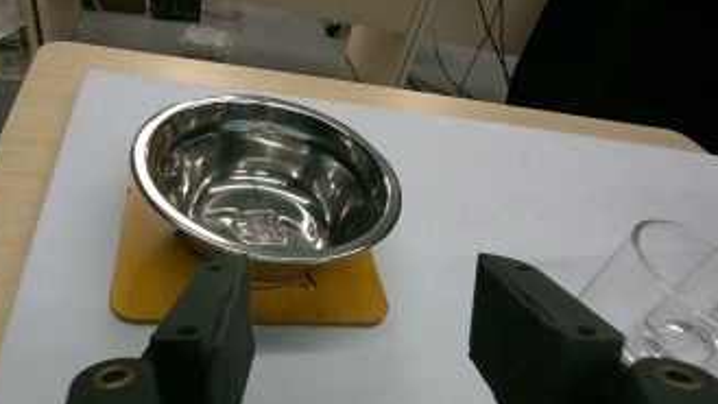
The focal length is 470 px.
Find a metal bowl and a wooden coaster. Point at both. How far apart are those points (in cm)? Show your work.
Metal bowl: pixel (269, 182), depth ≈ 29.2 cm
Wooden coaster: pixel (156, 258), depth ≈ 24.3 cm
Difference across the image ≈ 7.0 cm
Depth difference = 29.2 − 24.3 = 4.9 cm
Distance = √(difference across the image² + depth difference²) = √(7.0² + 4.9²) = 8.5 cm
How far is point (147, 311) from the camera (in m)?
0.220
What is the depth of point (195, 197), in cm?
26.8
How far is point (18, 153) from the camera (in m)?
0.304
